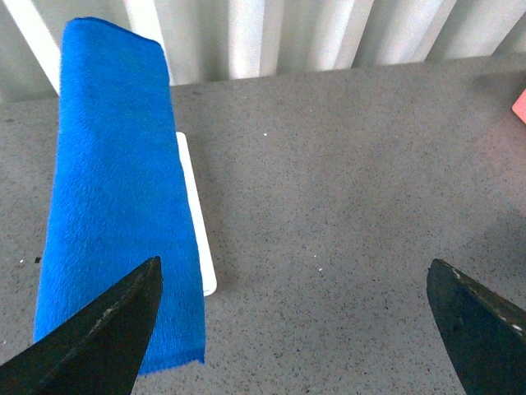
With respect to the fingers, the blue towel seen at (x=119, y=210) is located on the left.
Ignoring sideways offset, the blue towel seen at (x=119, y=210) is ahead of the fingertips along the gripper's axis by 133mm.
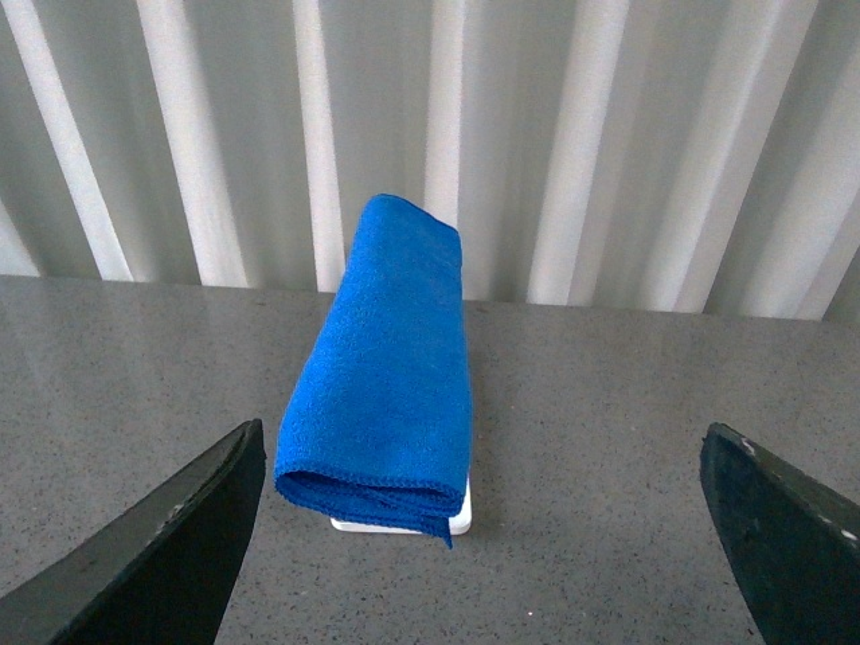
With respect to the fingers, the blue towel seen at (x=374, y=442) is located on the left.
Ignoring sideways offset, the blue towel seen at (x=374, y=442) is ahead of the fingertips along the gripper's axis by 143mm.
